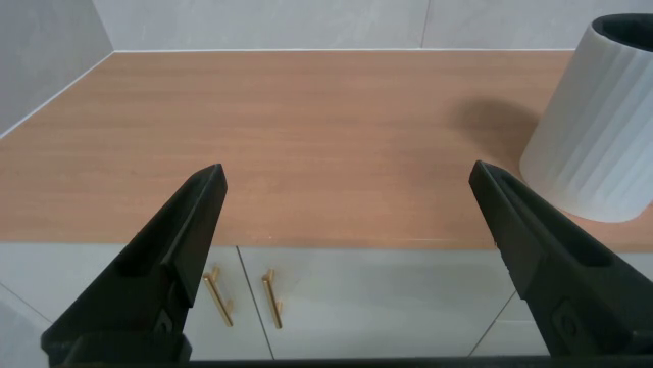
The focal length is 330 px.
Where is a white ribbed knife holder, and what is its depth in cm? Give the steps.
Location: (586, 164)
Endpoints: (586, 31), (586, 217)
Size in the image = 217 - 31 = 186 px
Real size ~ 21.7 cm
Distance = focal length * real size / size in the image = 330 * 21.7 / 186 = 38.5 cm
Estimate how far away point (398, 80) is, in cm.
72.4
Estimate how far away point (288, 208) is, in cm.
43.2
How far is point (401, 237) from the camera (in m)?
0.395
